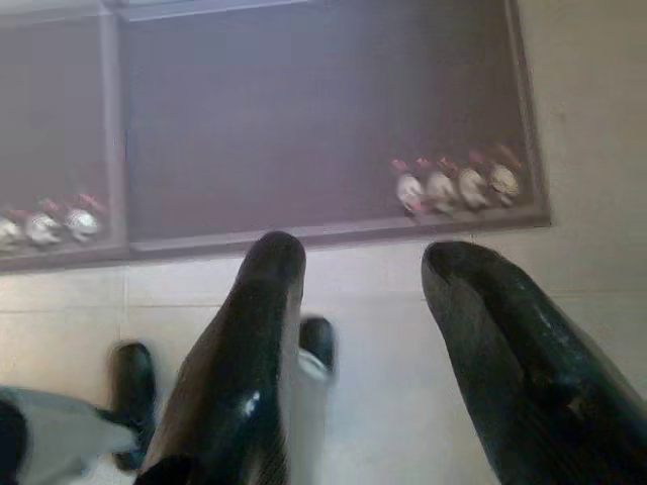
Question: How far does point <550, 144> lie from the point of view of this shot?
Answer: 64.9 centimeters.

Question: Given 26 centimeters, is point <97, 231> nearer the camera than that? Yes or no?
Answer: No.

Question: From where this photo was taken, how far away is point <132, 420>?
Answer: 55.3 centimeters.

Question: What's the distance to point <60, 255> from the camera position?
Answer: 65.3 centimeters.

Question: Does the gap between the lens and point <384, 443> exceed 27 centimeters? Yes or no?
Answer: Yes.

